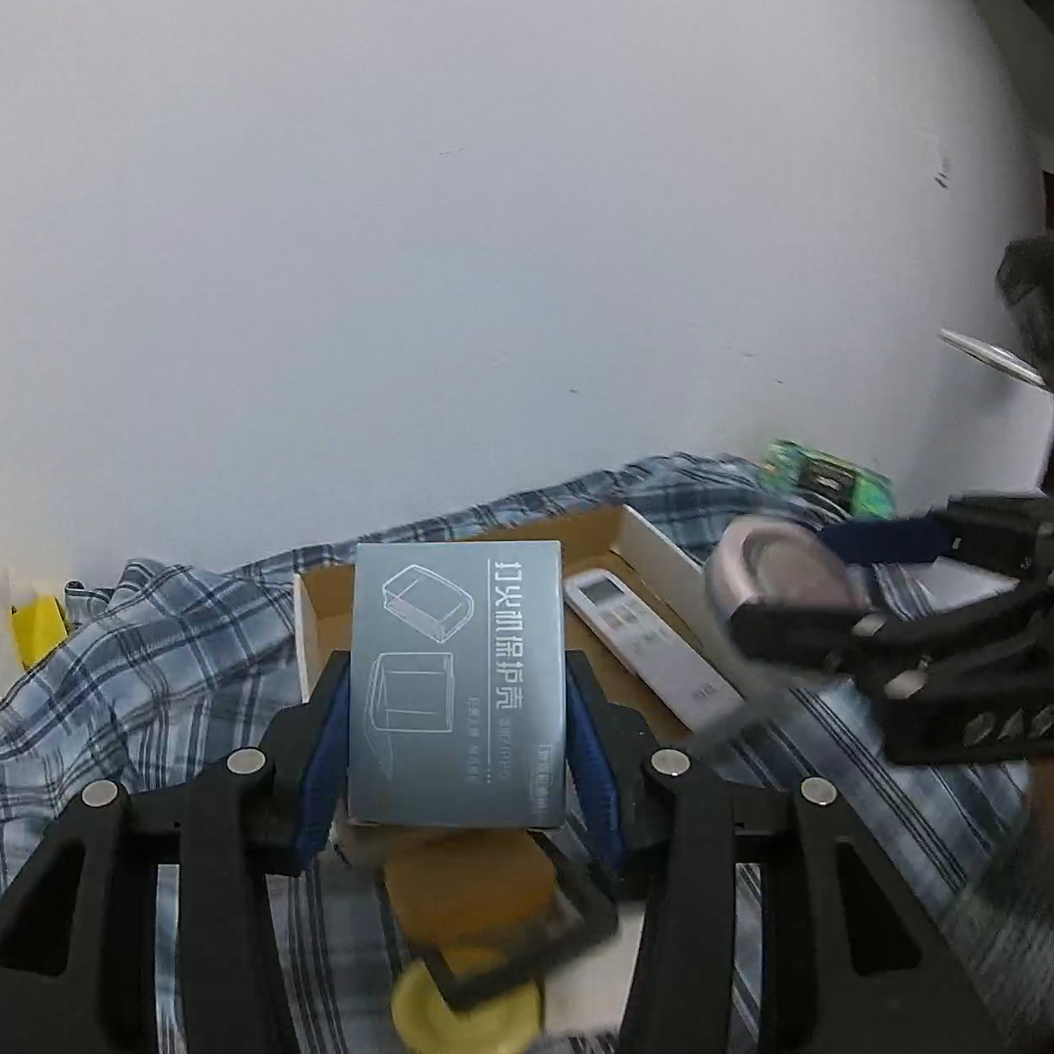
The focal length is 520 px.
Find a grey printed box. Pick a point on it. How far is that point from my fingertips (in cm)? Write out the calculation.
Where the fingertips would meet: pixel (456, 664), depth ≈ 13.1 cm
Grey printed box: pixel (455, 628), depth ≈ 10.3 cm
Ahead = object depth − fingertip depth = 10.3 − 13.1 = -2.8 cm
Right of the fingertips ≈ 0.0 cm
Down from the fingertips ≈ -1.5 cm
Distance = √(ahead² + right² + down²) = √((-2.8)² + 0.0² + (-1.5)²) = 3.2 cm
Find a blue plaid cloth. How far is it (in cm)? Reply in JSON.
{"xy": [175, 673], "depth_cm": 27.3}
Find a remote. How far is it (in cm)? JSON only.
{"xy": [599, 598], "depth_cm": 31.8}
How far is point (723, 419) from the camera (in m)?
0.522
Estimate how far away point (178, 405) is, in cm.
31.3
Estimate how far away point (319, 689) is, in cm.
9.8
